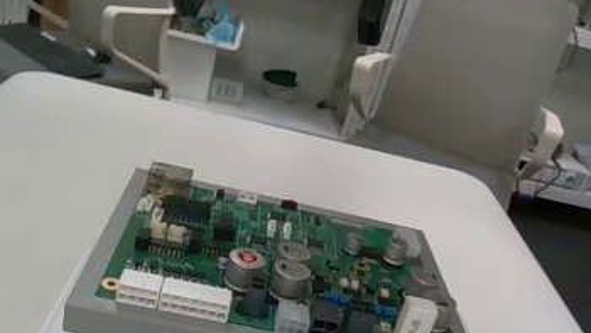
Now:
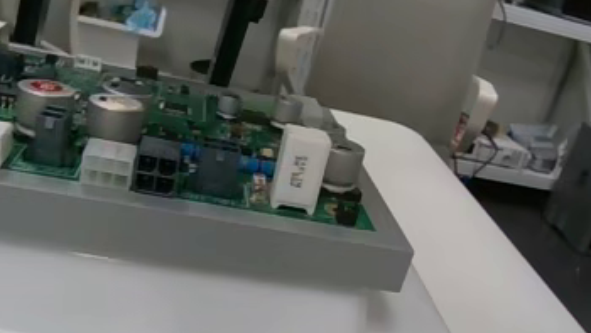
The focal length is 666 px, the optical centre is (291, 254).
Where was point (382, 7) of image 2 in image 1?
[455, 38]
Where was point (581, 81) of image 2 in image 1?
out of view
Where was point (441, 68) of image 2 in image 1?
[509, 99]
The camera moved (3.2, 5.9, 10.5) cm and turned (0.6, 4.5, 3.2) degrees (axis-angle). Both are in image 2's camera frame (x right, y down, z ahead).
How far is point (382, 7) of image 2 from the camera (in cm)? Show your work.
In image 1: (455, 38)
Lens distortion: small
Corrected for the turn = (455, 38) rotated by (-0.6, -4.5, -3.2) degrees = (388, 42)
Parallax in y = 42 - 7 = 35 px
Pixels from centre = 42 - 254 = -212 px
Depth = (focal length · move down - pixels from centre · move ahead) / parallax = (666 · 5.9 - (-212) · 10.5) / 35 = (3929.4 - (-2226)) / 35 = 6155.4 / 35 = 175.9 cm
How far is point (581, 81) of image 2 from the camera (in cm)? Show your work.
In image 1: out of view, so can't triangulate
Estimated depth ≈ 308.6 cm
